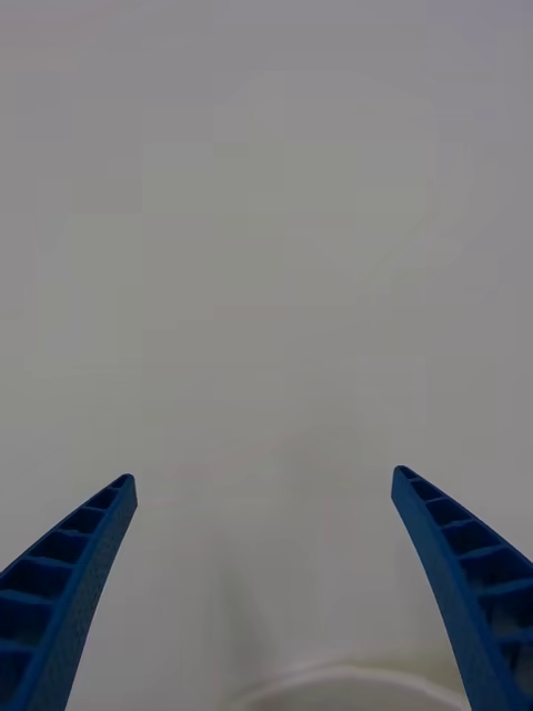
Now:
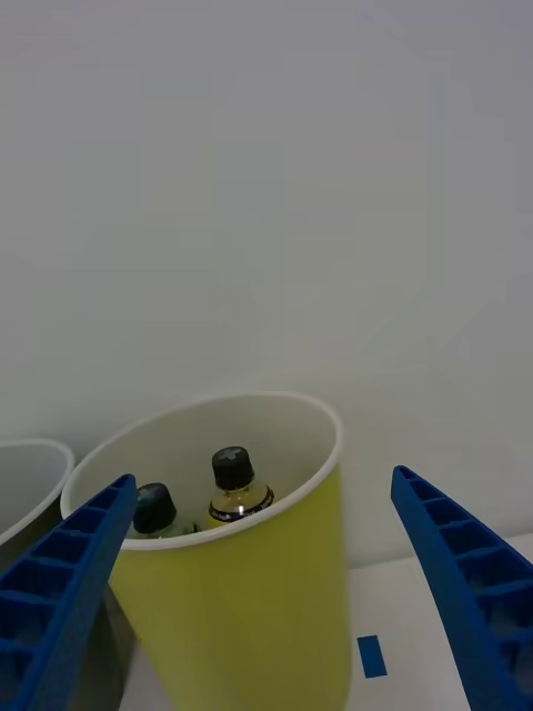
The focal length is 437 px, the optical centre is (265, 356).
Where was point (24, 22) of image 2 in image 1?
out of view
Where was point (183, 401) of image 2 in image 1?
[243, 697]
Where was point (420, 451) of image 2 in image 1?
out of view
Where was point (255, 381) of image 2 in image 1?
[371, 651]
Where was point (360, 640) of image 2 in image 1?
out of view
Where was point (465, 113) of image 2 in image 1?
out of view
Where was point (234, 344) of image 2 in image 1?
[327, 594]
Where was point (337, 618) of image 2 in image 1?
out of view
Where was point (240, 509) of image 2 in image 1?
out of view
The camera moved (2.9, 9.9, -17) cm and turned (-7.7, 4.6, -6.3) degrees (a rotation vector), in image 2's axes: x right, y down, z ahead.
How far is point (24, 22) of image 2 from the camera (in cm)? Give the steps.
Match in image 1: out of view, so can't triangulate
Estimated depth ~ 32.9 cm
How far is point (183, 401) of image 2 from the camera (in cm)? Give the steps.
Match in image 1: (243, 697)
Lens distortion: small
Without the rotation = (243, 697) rotated by (7.7, -4.6, 6.3) degrees = (180, 608)
Disparity in y = 608 - 401 = 207 px
Pixels from centre = 608 - 356 = 252 px
Depth = (focal length * move down - pixels from centre * move ahead) / disparity = (437 * 9.9 - 252 * (-17)) / 207 = (4326.3 - (-4284)) / 207 = 8610.3 / 207 = 41.6 cm
